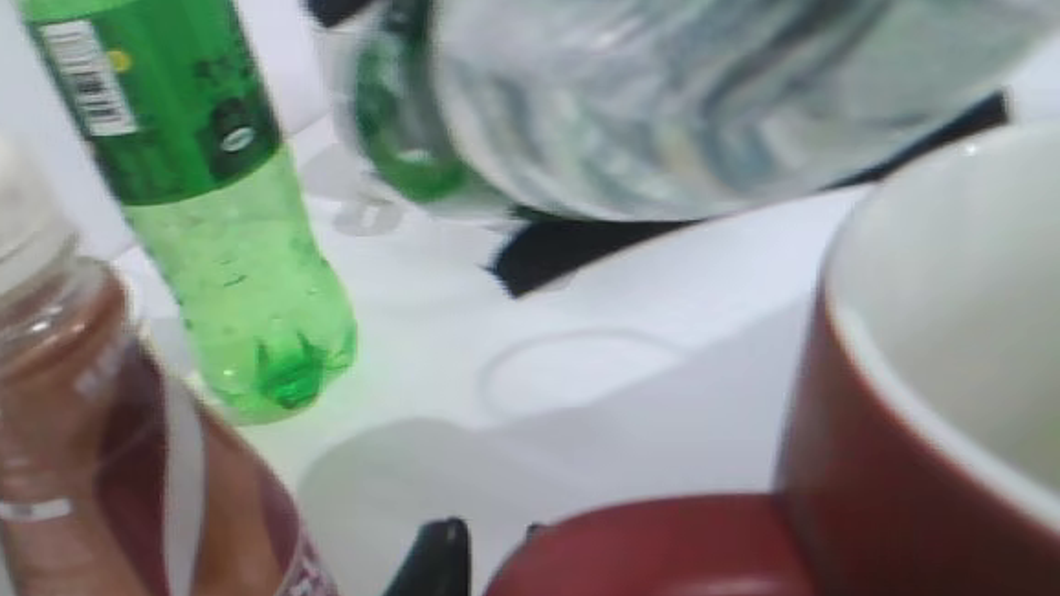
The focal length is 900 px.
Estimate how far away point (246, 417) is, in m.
0.335
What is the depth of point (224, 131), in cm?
27.4
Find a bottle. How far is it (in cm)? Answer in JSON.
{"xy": [132, 24], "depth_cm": 24.7}
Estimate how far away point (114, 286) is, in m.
0.157
